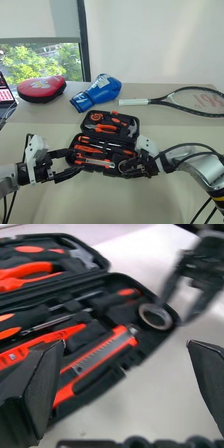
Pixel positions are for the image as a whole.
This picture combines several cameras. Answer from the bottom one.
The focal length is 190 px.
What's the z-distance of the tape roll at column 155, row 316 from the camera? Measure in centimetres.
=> About 24 cm.
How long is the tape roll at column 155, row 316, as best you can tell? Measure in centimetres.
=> About 5 cm.
